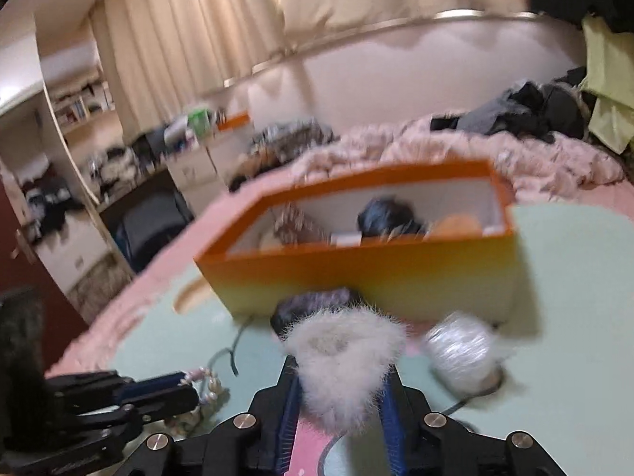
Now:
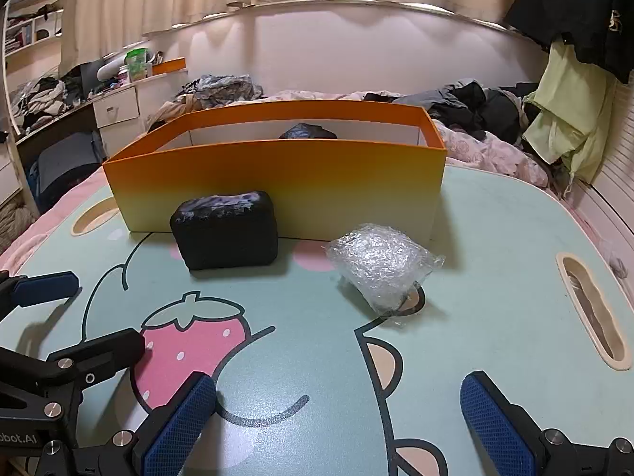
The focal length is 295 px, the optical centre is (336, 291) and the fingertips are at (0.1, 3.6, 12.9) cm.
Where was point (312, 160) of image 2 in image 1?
[392, 257]
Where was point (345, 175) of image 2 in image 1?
[424, 267]
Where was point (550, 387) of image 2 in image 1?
[615, 451]
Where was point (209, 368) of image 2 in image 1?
[317, 450]
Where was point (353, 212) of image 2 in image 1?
[436, 297]
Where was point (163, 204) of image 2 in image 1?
[259, 296]
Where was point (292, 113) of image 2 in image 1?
[365, 182]
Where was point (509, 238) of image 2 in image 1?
[587, 285]
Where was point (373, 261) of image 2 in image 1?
[456, 355]
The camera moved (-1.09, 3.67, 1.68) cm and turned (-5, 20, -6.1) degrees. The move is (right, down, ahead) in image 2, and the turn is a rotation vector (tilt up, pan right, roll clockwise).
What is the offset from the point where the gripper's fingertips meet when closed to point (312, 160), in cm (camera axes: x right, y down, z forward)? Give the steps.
Same point in image 1: (392, 257)
Lens distortion: too large to triangulate
Depth by eye ≈ 14.1 cm
Right of the camera ≈ -1.3 cm
Down from the camera ≈ -6.8 cm
Offset = (right, down, depth) - fingertips = (-1.3, -6.8, 14.1) - (0.1, 3.6, 12.9) = (-1.4, -10.4, 1.2) cm
Between the fingers? no
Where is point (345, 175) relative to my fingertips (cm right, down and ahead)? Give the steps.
Same point in image 1: (424, 267)
Lens distortion: too large to triangulate
Depth by eye ≈ 14.6 cm
Right of the camera ≈ 0.5 cm
Down from the camera ≈ -6.1 cm
Offset = (right, down, depth) - fingertips = (0.5, -6.1, 14.6) - (0.1, 3.6, 12.9) = (0.4, -9.7, 1.7) cm
Between the fingers? no
